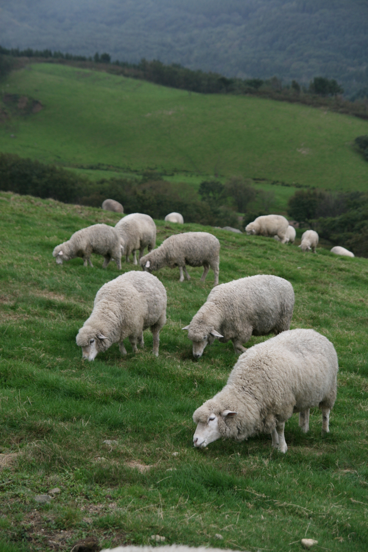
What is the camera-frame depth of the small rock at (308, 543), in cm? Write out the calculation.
Opposite edges: (301, 541), (318, 542)
Real size across the line of sight ≈ 15.6 cm
Apparent size = √((318 − 301)² + (542 − 541)²) = 17 px
Focal length ≈ 440 px
Distance from the camera = focal length × real size ÷ apparent size = 440 × 15.6 ÷ 17 = 403.8 cm
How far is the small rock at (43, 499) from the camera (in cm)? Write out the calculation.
Opposite edges: (34, 499), (52, 499)
Real size across the line of sight ≈ 16.7 cm
Apparent size = 52 − 34 = 18 px
Distance from the camera = focal length × real size ÷ apparent size = 440 × 16.7 ÷ 18 = 408.2 cm
